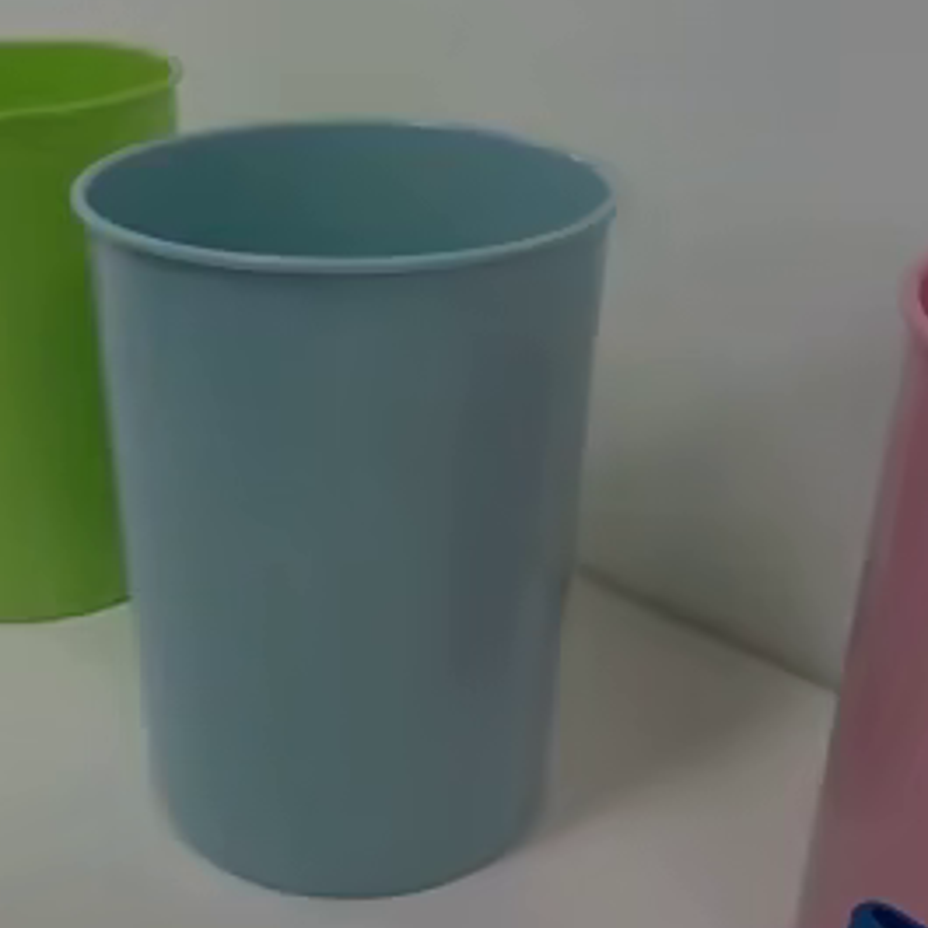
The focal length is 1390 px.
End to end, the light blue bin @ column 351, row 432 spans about 10.5 inches.
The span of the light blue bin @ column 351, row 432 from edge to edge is 5.5 inches.
